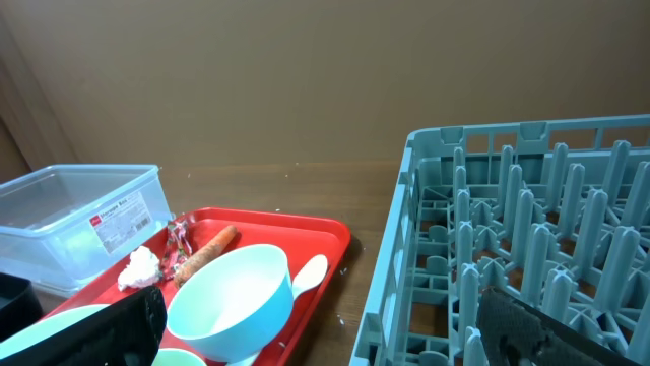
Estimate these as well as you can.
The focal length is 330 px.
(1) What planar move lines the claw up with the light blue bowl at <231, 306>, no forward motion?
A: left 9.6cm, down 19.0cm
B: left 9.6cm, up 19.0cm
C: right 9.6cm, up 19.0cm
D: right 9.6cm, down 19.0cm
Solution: A
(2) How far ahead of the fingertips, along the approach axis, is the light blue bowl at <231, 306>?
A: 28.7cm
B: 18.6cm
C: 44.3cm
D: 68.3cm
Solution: B
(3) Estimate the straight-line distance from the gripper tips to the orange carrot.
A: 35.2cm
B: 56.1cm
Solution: A
